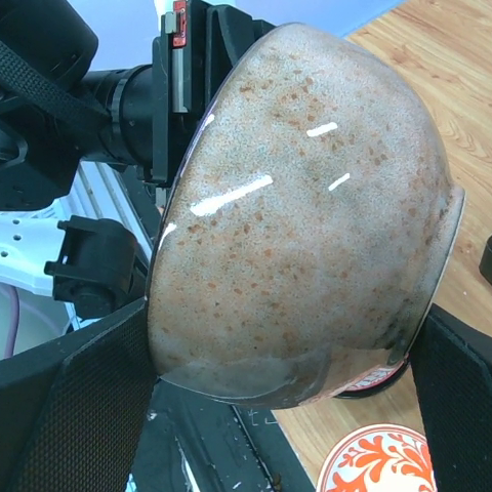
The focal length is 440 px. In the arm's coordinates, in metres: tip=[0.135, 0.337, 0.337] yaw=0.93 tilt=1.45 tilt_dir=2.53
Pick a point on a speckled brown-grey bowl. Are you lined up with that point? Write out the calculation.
Speckled brown-grey bowl: at (311, 220)
Spot straight below the gripper: (284, 301)
Gap right in the image ≈ 0.020 m
Gap up in the image ≈ -0.007 m (as if seen from straight overhead; perspective puts the point's pixel above the landing spot)
Image right, in the arm's axes = (cos(yaw), sin(yaw)) = (cos(0.93), sin(0.93)) = (0.598, 0.802)
Image up, in the arm's axes = (-sin(yaw), cos(yaw)) = (-0.802, 0.598)
Move = gap right × image right + gap up × image up = 0.020 × (0.598, 0.802) + (-0.007) × (-0.802, 0.598) = (0.018, 0.012) m
Target = tip + move = (0.135, 0.337) + (0.018, 0.012) = (0.153, 0.349) m
Length of the move = √(0.018² + 0.012²) = 0.022 m
Lined up (within 0.02 m)? 0.022 ≥ 0.02, so no
